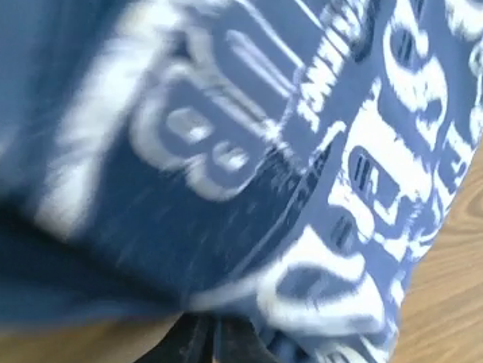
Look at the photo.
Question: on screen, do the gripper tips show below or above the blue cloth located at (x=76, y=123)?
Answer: Below

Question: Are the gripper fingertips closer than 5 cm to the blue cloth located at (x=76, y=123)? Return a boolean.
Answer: False

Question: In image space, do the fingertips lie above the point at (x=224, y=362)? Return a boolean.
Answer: True

